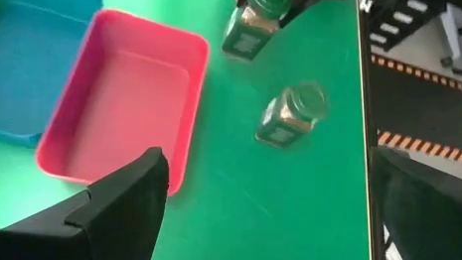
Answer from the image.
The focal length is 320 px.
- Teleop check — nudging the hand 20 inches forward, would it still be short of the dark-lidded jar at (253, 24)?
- no
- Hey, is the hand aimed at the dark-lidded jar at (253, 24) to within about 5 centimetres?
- yes
